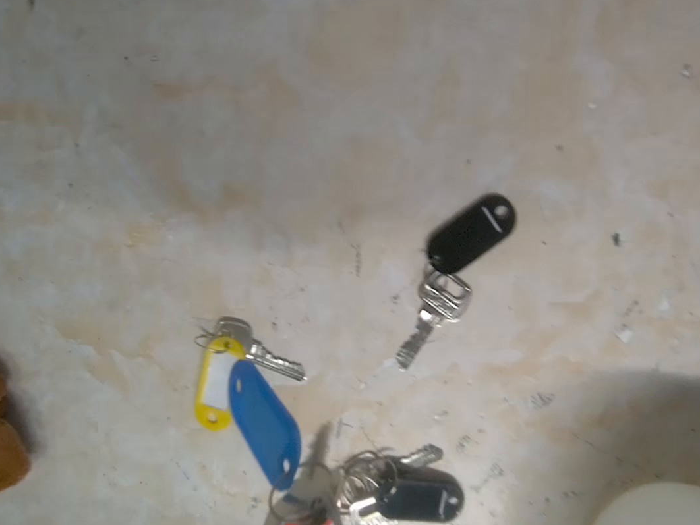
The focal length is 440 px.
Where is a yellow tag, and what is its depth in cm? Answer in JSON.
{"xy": [224, 352], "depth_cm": 23.6}
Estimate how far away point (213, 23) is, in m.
0.228
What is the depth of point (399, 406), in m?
0.233
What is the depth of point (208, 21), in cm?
22.8
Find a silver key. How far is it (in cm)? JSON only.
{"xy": [444, 302], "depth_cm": 22.8}
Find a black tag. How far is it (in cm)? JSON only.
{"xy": [484, 222], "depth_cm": 22.2}
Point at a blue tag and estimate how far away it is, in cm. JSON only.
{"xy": [263, 420], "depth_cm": 23.7}
